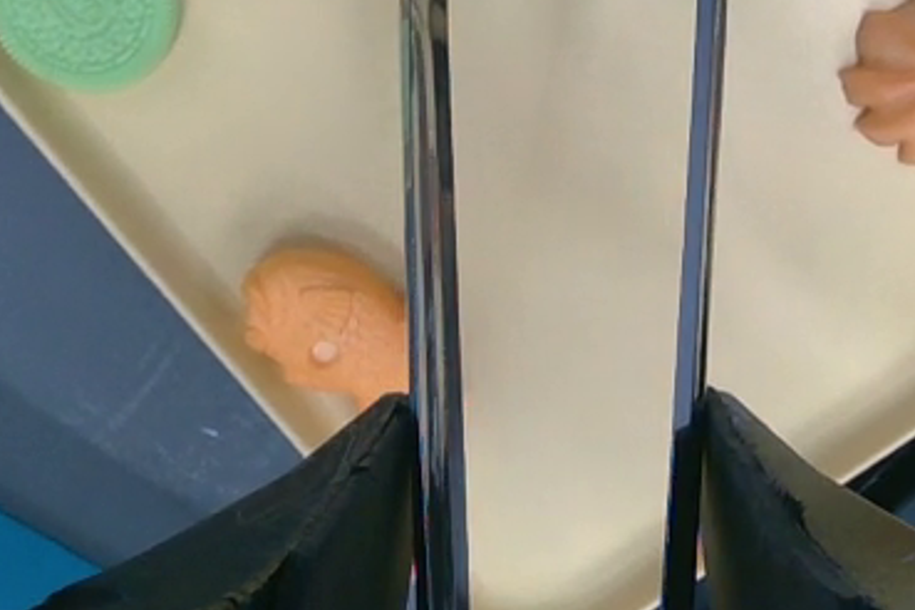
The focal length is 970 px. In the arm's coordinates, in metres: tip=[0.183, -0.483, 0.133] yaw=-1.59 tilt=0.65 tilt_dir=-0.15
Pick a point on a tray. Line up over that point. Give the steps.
Tray: at (881, 288)
Where the gripper would land: (522, 258)
Error right in the image ≈ 0.099 m
Error up in the image ≈ -0.011 m
Image right, in the arm's axes = (cos(yaw), sin(yaw)) = (cos(-1.59), sin(-1.59)) = (-0.019, -1.000)
Image up, in the arm's axes = (-sin(yaw), cos(yaw)) = (1.000, -0.019)
Move = error right * image right + error up * image up = 0.099 * (-0.019, -1.000) + (-0.011) * (1.000, -0.019) = (-0.013, -0.099) m
Goal = tip + move = (0.183, -0.483) + (-0.013, -0.099) = (0.170, -0.582) m
Length of the move = sqrt((-0.013)^2 + (-0.099)^2) = 0.100 m
Lined up before moving (within 0.02 m)? 0.100 >= 0.02, so no
